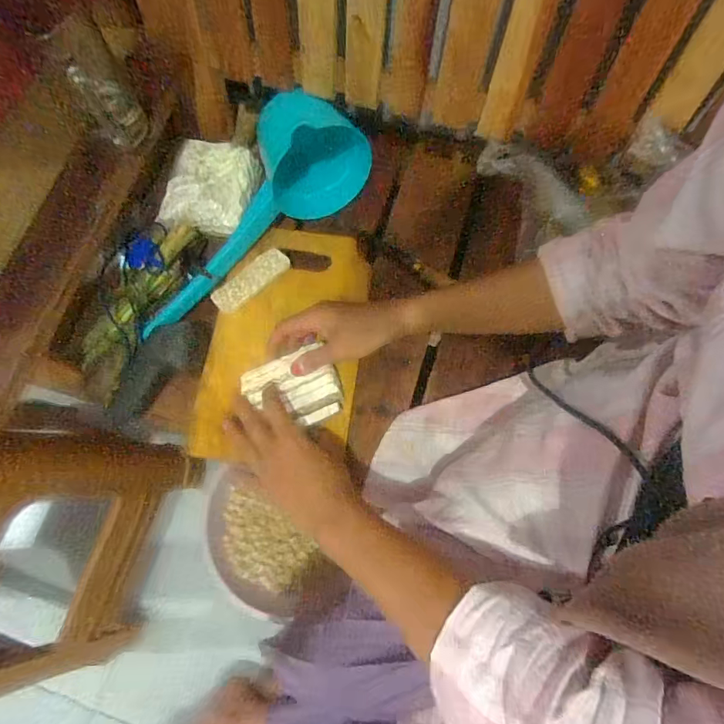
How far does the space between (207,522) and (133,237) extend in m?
0.556

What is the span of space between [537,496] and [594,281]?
0.187 metres

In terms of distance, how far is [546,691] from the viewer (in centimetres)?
23.4

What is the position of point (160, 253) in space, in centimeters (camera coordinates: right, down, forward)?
(-24.1, -13.0, 53.6)

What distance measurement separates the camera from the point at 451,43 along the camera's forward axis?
0.454m

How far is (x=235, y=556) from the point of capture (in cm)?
77.2

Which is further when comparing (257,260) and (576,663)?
(257,260)

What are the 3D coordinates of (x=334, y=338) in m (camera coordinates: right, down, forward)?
(-0.028, -0.024, 0.443)

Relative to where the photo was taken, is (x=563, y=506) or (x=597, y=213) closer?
(x=563, y=506)

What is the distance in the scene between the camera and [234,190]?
1.855 ft

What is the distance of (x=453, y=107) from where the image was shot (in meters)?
0.493

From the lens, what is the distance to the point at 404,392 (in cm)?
52.8

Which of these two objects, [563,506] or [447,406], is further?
[447,406]

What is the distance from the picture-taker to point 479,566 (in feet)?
1.168

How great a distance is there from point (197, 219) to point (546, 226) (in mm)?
406

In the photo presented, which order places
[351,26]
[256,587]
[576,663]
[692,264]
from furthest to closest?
1. [256,587]
2. [351,26]
3. [692,264]
4. [576,663]

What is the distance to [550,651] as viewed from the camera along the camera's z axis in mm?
250

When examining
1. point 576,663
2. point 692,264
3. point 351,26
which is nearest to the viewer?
point 576,663

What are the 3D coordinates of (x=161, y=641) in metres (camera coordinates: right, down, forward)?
(-0.335, 0.467, 0.739)

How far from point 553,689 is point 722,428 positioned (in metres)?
0.162

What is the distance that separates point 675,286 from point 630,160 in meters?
0.170

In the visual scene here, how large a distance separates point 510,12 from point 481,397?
0.370 meters

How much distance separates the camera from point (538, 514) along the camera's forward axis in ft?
1.189
